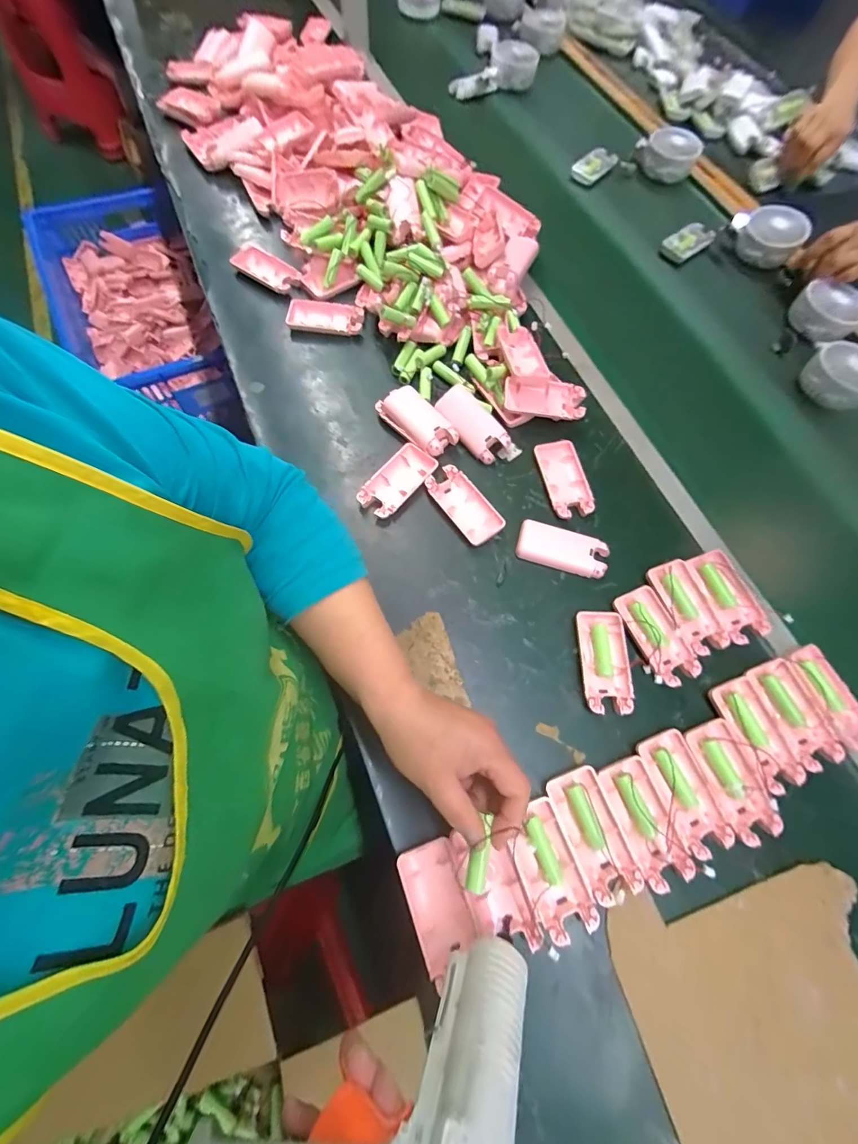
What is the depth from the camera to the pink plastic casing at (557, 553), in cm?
45.0
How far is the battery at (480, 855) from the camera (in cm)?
29.4
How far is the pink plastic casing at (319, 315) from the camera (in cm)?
55.2
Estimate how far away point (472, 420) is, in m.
0.487
